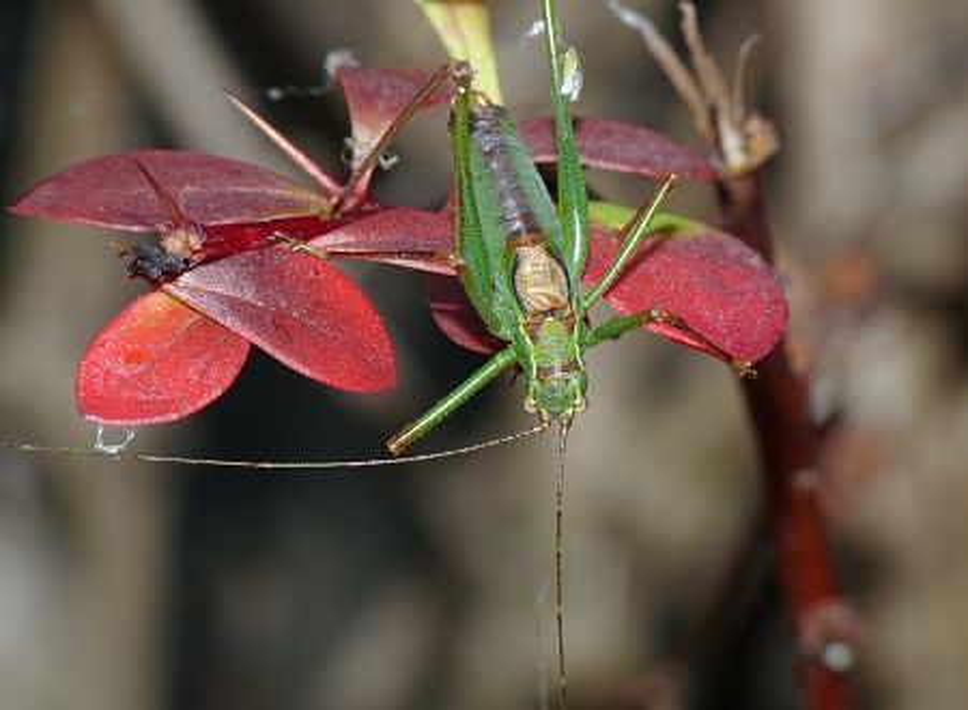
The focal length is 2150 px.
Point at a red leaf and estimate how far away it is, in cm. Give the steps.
Pixel: (179, 179)
Edges: (11, 207), (323, 199)
Span in the image = sqrt((323 - 11)^2 + (207 - 199)^2) = 312 px
Actual span: about 1.6 cm
Distance from the camera = focal length * actual span / span in the image = 2150 * 1.6 / 312 = 11.0 cm
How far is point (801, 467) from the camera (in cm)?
14.1
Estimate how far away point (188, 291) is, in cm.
10.6
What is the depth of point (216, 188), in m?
0.110
